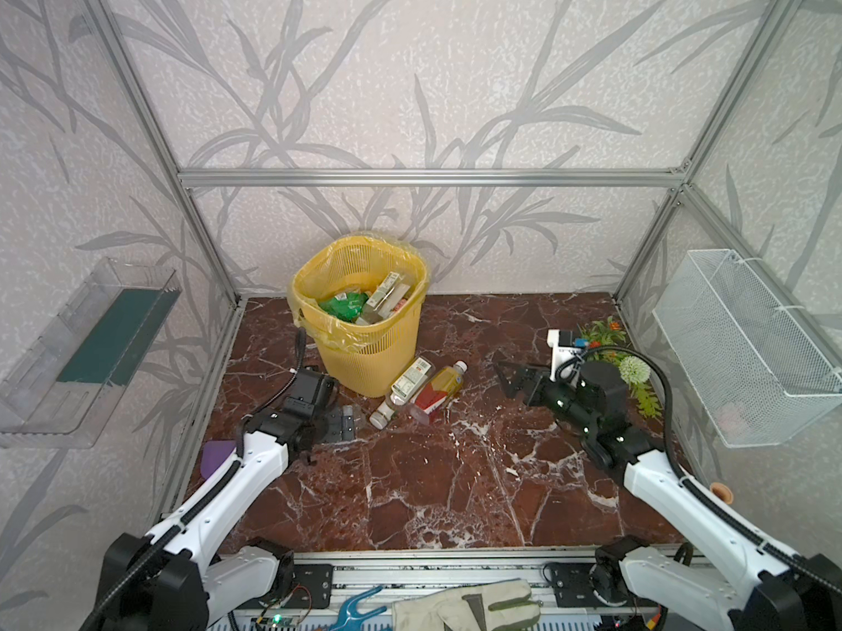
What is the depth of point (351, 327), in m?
0.773
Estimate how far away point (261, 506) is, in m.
0.854
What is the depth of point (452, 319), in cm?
118.1
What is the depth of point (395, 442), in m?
0.939
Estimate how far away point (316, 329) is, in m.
0.851
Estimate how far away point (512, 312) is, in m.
1.201
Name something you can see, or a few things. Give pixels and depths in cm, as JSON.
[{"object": "white green work glove", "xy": [468, 624], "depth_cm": 70.5}]
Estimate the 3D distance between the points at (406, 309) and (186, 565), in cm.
54.5
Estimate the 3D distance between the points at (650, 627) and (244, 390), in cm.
96.5
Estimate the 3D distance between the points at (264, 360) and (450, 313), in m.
0.534
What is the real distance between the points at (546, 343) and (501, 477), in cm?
34.1
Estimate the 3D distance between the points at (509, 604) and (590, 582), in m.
0.158
